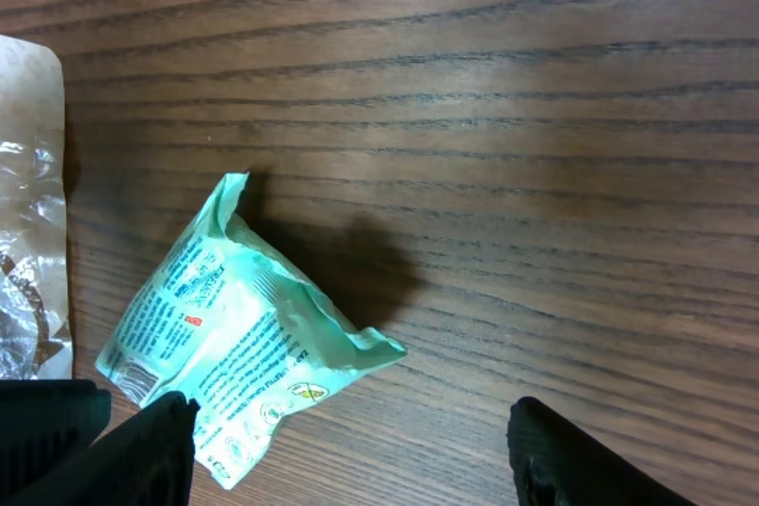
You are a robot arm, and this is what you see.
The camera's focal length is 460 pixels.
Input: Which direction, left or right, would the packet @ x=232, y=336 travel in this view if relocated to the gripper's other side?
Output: Right.
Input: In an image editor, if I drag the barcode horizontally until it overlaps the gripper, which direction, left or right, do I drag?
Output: Right.
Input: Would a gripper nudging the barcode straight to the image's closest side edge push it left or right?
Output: Left.
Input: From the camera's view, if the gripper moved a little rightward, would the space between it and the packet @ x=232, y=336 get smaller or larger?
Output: Larger.
